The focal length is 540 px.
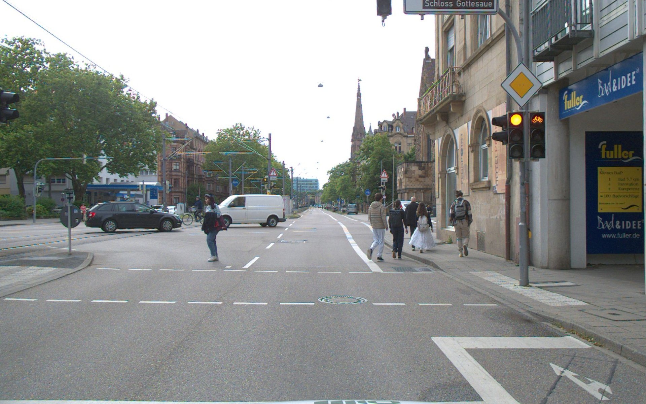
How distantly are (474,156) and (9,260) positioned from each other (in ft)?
43.0

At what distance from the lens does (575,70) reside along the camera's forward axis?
35.6 ft

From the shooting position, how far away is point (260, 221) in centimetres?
3358

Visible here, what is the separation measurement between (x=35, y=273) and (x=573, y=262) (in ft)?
37.9

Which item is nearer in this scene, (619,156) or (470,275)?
(470,275)

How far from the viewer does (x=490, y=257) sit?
554 inches

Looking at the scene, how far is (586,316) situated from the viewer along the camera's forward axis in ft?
22.9

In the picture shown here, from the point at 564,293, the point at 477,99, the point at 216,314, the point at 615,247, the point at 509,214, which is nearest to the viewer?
the point at 216,314

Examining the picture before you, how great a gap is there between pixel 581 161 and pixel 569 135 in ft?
2.15

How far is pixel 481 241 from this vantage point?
52.9 feet

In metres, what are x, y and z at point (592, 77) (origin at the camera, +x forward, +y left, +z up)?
(10.73, -5.22, 2.28)

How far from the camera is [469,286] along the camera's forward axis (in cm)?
992

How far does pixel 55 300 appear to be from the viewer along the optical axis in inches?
318

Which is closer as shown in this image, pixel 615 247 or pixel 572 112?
pixel 572 112

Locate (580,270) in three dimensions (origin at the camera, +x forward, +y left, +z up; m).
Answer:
(11.66, -5.41, -1.46)

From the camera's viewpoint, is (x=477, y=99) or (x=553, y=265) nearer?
(x=553, y=265)

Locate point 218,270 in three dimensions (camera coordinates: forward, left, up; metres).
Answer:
(12.08, 2.44, -1.51)

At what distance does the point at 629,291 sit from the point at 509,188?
494 centimetres

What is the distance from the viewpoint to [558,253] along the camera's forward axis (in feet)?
39.8

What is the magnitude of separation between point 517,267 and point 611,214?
2365 millimetres

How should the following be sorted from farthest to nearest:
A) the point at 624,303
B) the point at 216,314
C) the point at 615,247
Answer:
the point at 615,247 → the point at 624,303 → the point at 216,314

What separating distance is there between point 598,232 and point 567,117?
8.65 feet

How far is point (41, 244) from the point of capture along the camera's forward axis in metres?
19.2
